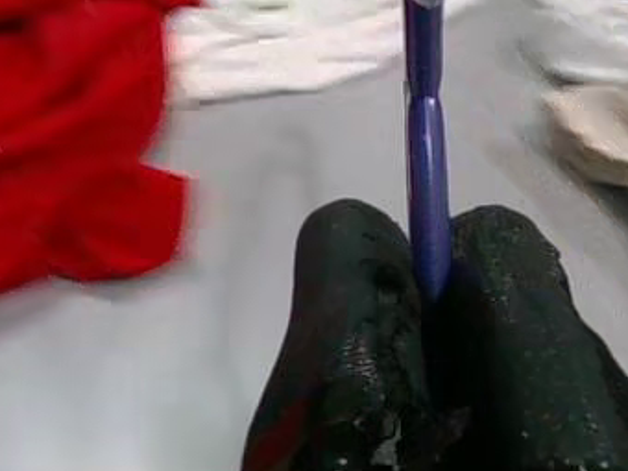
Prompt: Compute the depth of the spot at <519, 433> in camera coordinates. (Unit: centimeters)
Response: 6.0cm

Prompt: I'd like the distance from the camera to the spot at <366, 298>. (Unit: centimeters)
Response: 7.2cm

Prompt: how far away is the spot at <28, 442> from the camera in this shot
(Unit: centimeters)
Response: 23.7cm

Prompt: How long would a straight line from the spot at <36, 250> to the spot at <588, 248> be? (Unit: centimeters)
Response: 23.6cm

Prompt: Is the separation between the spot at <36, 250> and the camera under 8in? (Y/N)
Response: N

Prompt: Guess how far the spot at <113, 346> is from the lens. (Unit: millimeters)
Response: 271mm

